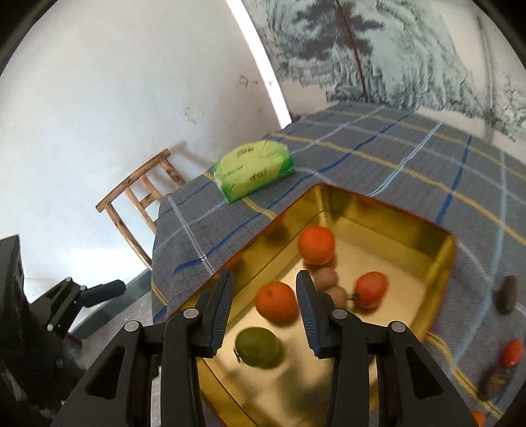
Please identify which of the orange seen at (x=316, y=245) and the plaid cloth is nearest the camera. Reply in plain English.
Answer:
The orange sits closer.
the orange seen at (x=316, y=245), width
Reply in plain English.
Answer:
I'd say 0.038 m.
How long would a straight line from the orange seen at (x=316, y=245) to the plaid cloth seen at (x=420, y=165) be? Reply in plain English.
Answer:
It comes to 0.263 m.
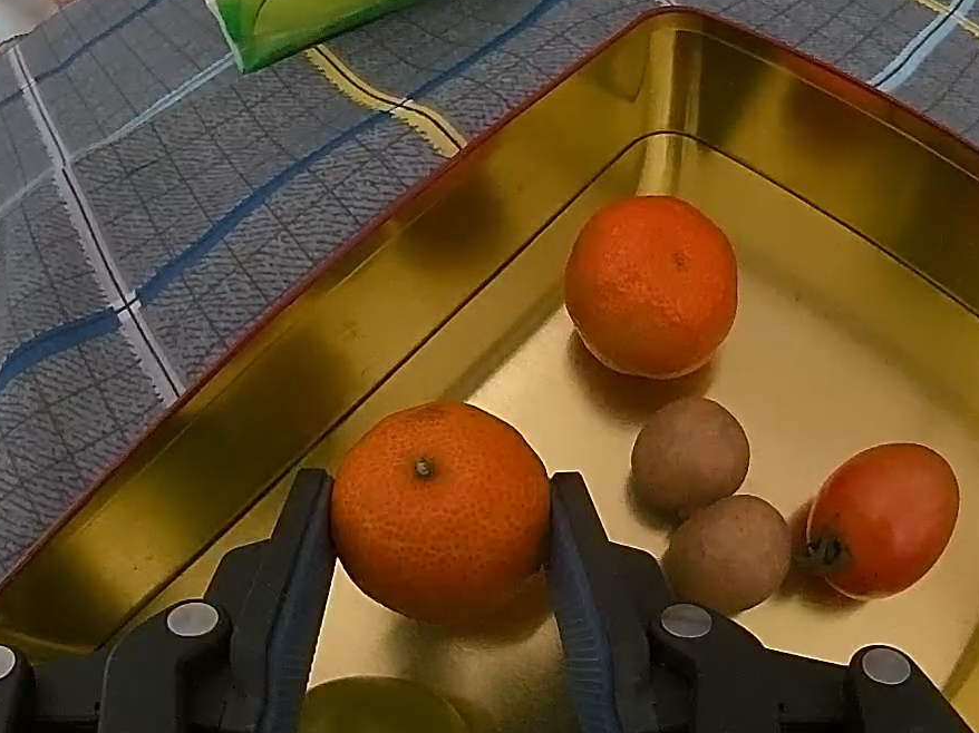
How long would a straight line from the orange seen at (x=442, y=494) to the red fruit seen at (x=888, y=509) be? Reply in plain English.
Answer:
It comes to 0.085 m.
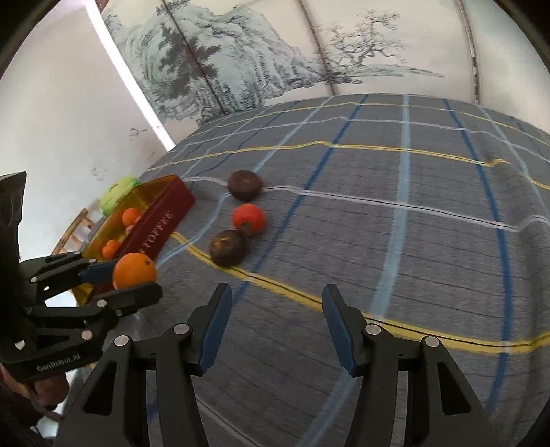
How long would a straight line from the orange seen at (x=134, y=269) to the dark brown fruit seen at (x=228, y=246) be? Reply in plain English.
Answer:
It comes to 0.083 m.
